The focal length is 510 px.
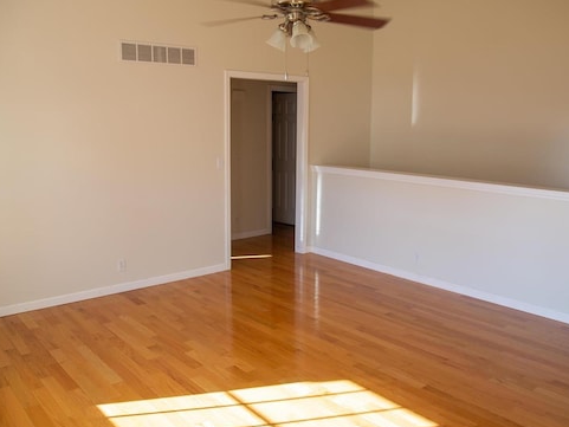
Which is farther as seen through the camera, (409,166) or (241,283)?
(409,166)

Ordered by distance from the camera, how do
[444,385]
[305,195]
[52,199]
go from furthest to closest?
1. [305,195]
2. [52,199]
3. [444,385]

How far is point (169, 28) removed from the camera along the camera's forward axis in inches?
190

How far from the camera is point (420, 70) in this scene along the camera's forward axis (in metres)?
6.16

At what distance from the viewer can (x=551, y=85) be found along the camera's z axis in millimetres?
5059

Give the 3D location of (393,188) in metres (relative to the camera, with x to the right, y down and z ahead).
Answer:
(1.16, -0.26, 5.33)

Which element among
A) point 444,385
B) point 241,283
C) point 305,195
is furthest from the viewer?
point 305,195

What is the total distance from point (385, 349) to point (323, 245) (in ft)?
8.82

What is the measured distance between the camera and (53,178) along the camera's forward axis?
4.37m

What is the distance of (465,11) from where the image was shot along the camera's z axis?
18.6ft

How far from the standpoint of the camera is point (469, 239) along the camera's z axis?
4.72 m

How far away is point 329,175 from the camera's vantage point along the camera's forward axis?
608 cm

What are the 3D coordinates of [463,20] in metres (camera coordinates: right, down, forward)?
(2.05, -2.21, 5.71)

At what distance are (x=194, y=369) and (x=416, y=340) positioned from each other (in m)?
1.65

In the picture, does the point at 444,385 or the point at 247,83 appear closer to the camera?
the point at 444,385

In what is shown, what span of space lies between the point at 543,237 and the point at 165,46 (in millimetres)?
3822

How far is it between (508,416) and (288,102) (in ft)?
18.6

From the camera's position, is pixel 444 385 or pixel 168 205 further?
pixel 168 205

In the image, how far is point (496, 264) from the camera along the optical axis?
179 inches

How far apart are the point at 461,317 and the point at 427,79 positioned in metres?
3.15

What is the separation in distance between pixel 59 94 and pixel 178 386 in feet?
8.75

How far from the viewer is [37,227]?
4348 mm

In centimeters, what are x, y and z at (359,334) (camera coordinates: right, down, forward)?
(58, 93, 391)
